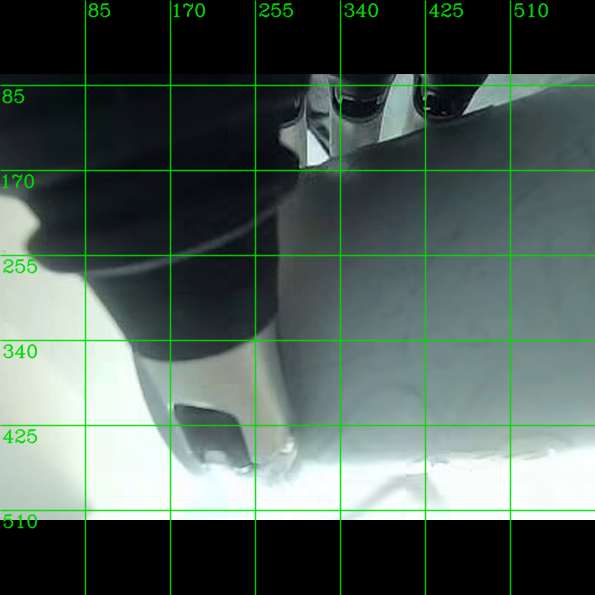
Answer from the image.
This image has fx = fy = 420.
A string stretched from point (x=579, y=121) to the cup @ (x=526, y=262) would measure 3cm.
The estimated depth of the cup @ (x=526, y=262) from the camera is 8cm.
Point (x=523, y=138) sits 9cm from the camera.
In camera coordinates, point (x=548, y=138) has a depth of 8cm.
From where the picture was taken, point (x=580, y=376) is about 8cm away.
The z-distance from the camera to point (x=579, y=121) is 8cm.
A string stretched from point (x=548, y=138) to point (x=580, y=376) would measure 5cm.
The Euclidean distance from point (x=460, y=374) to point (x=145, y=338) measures 6cm.
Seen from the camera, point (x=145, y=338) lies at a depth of 6cm.
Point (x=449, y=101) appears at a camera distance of 10cm.
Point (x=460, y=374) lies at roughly 8cm from the camera.
